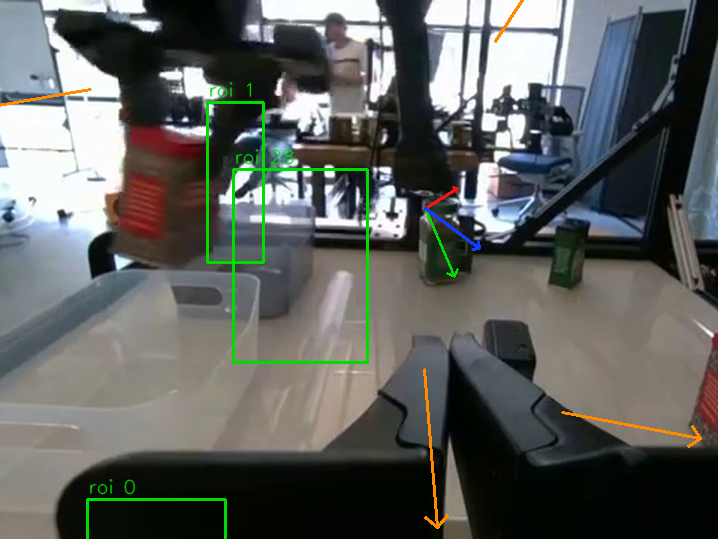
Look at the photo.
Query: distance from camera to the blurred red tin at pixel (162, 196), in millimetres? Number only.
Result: 302
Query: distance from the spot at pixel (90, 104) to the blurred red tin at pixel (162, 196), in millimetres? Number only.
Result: 3717
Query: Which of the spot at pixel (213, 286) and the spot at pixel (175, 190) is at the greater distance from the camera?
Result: spot at pixel (213, 286)
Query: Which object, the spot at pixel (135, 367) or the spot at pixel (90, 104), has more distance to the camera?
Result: spot at pixel (90, 104)
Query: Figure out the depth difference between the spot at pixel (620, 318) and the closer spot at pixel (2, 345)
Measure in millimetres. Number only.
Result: 131
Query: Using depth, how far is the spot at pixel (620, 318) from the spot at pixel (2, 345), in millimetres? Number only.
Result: 587
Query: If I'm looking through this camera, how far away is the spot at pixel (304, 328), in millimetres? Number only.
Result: 484
